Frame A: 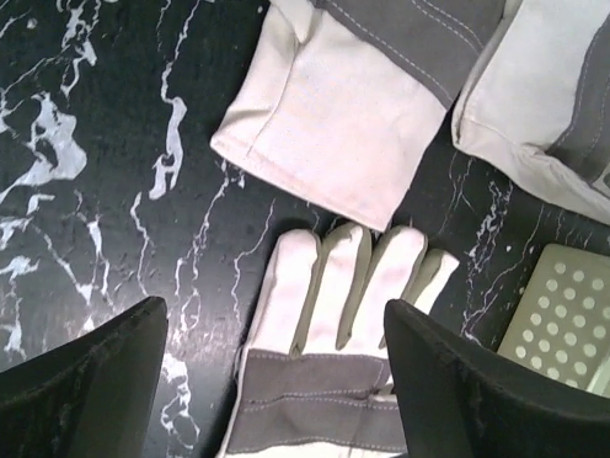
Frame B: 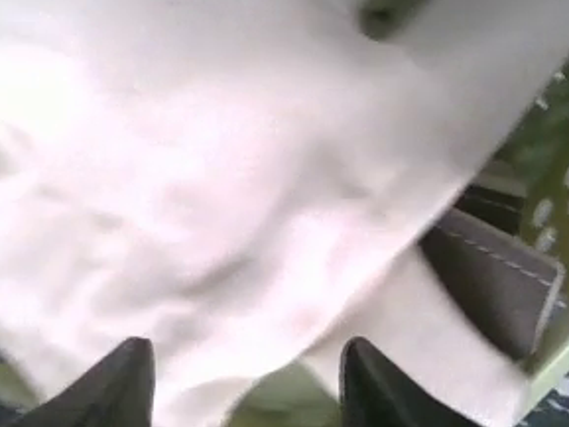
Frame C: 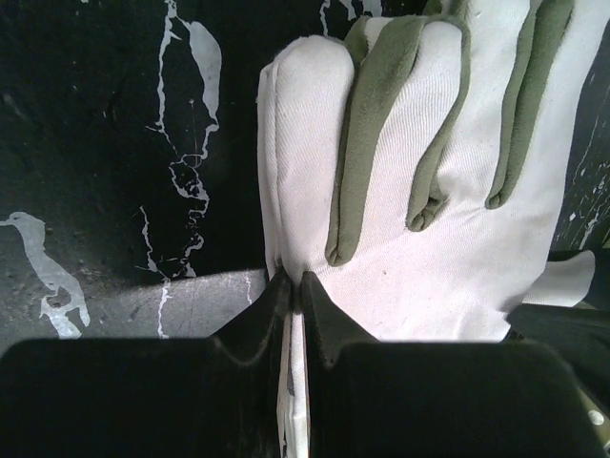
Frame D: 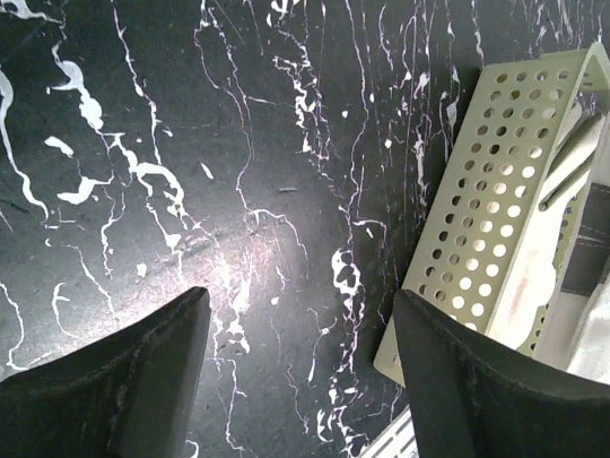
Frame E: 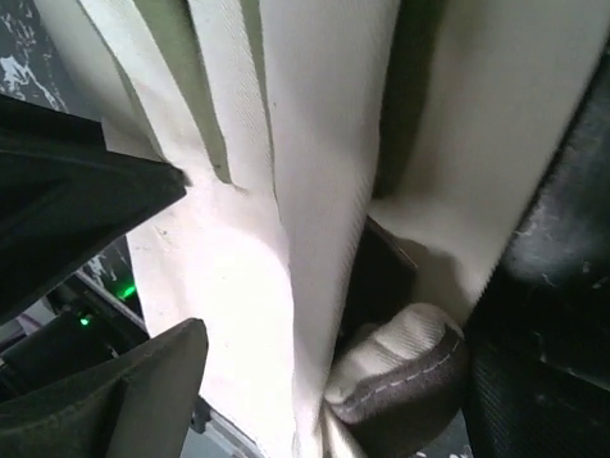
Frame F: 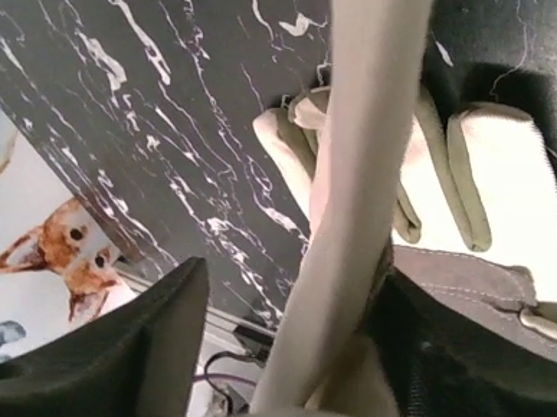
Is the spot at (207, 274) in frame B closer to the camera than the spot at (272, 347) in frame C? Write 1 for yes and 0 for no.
0

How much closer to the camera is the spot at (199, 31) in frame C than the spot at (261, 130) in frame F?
165 millimeters.

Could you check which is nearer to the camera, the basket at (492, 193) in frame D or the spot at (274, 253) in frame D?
The spot at (274, 253) in frame D.

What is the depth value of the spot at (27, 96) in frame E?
259 millimeters.

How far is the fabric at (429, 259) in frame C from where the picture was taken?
171 millimeters.

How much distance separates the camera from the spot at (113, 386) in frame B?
112 millimeters.

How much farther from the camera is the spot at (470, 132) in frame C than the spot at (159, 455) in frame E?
31 millimeters.

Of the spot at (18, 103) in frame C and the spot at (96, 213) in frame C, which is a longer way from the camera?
The spot at (96, 213) in frame C.

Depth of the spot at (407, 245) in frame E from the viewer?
131 millimeters.

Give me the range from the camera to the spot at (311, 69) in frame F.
235 millimeters.

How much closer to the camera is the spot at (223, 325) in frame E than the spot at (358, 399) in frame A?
140 millimeters.

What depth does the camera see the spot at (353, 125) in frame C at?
114 millimeters.

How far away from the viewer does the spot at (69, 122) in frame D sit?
184 millimeters.

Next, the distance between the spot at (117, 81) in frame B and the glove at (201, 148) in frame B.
29 millimeters.

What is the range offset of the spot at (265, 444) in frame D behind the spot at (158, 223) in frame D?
85 millimeters.

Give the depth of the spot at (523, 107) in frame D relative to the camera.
330 millimeters.

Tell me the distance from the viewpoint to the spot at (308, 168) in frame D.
274 millimeters.

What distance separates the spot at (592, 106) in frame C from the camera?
214 millimeters.

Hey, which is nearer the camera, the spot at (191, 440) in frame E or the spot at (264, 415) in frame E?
The spot at (264, 415) in frame E.

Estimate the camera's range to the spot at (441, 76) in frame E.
102 millimeters.

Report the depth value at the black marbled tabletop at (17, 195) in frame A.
219 millimeters.

